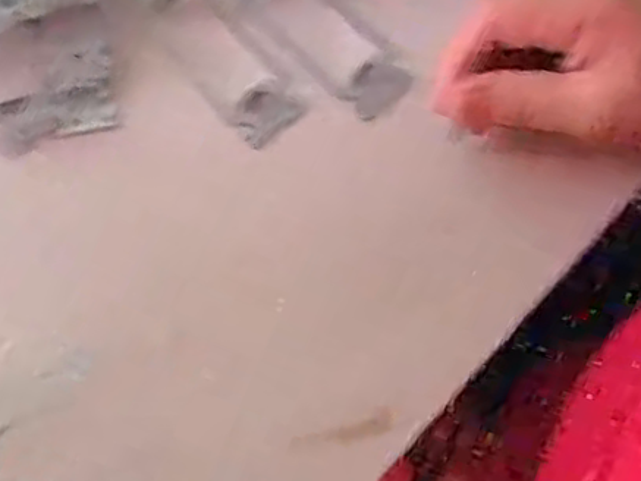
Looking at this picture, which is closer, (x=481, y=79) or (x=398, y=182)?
(x=481, y=79)

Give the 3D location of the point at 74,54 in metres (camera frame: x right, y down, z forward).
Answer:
(-0.118, -0.089, 0.442)

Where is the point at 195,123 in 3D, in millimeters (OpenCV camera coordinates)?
(-60, -56, 446)

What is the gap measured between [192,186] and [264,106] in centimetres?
5.2

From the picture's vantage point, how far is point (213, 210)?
1.473 feet

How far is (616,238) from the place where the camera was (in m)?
0.437

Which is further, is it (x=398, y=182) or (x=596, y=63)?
(x=398, y=182)

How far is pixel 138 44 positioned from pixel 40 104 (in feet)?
0.180

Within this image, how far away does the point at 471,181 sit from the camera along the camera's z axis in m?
0.455

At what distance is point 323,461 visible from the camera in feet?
1.380

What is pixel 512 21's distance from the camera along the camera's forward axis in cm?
40.0

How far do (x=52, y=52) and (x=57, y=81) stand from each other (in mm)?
14

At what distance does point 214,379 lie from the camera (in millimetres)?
424

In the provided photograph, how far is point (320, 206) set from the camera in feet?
1.490

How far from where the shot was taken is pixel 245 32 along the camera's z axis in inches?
18.11

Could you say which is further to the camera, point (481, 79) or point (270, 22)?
point (270, 22)

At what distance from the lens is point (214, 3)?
18.13 inches

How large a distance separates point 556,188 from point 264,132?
141mm

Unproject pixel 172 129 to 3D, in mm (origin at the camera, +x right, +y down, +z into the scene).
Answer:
(-71, -53, 446)

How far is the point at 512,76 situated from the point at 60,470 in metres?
0.253
